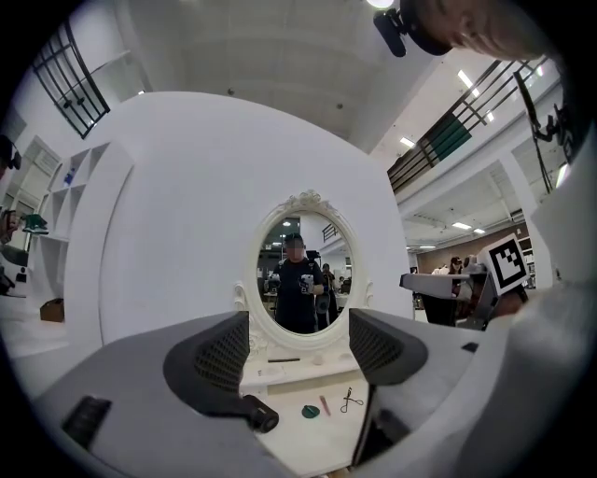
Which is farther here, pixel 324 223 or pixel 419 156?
pixel 419 156

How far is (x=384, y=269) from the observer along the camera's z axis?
27.44 inches

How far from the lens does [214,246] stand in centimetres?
55.2

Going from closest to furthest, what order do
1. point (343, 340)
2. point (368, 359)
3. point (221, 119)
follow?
point (368, 359) → point (343, 340) → point (221, 119)

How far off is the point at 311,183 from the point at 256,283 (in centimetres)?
58.1

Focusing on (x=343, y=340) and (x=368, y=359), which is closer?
(x=368, y=359)

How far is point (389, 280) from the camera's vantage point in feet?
2.252

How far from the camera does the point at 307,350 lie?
1.611 feet

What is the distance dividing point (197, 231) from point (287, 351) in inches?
25.57

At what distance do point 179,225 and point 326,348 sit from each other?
2.842 ft

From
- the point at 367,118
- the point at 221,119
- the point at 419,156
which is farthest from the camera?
the point at 367,118

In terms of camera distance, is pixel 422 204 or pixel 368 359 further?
pixel 422 204

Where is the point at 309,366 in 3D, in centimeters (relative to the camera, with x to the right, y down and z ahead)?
(3.7, 49.5, 43.5)

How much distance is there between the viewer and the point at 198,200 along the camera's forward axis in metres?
0.593

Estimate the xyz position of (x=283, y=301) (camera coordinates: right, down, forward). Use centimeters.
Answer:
(-7.2, 27.1, 58.0)

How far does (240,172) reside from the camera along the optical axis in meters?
0.679

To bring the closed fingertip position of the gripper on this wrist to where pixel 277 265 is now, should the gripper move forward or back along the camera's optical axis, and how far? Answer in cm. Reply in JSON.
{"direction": "forward", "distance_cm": 51.0}

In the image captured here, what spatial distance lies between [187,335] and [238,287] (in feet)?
1.717

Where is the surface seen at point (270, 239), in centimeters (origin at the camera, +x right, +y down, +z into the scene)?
(-13.2, 0.2, 61.8)

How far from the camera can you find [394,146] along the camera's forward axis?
3.915m

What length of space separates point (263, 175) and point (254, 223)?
286mm

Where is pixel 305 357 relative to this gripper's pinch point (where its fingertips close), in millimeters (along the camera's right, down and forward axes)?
(16, 440, 376)

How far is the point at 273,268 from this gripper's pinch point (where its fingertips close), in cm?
51.9

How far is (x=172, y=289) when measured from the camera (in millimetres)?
466

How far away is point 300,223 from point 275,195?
190 millimetres

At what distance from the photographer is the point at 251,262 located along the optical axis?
1.827 ft

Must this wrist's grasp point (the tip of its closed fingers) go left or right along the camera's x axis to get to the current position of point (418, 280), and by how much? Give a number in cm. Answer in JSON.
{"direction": "right", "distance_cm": 16.4}
